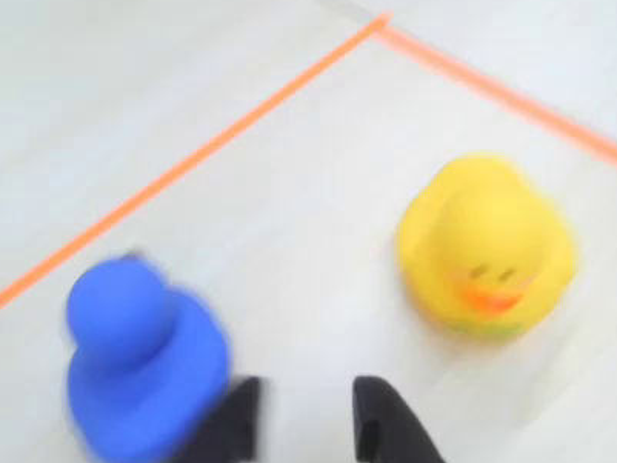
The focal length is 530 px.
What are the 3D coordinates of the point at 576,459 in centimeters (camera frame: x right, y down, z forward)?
(7.2, 6.2, 15.5)

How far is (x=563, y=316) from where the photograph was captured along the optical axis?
0.183 m

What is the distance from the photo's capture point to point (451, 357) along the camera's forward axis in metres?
0.177

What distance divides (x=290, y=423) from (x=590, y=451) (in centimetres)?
8.4

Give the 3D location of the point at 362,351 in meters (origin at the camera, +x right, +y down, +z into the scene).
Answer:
(0.018, 0.040, 0.182)

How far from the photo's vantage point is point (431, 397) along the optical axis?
17.0 cm

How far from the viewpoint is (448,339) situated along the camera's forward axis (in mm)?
181

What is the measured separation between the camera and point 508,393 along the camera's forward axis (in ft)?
0.553

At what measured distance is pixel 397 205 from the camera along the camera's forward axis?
217mm

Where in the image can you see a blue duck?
[134, 362]

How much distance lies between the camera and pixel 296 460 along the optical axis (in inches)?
6.35

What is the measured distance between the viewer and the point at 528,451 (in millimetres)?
157
